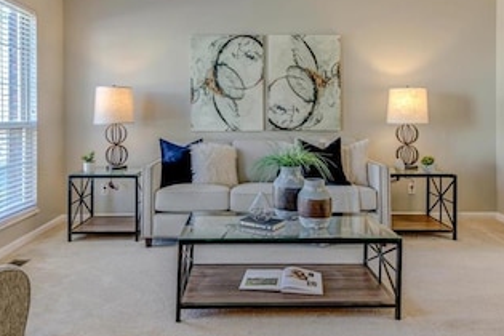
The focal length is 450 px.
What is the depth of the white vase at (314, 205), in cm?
262.7
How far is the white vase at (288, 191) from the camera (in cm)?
280.9
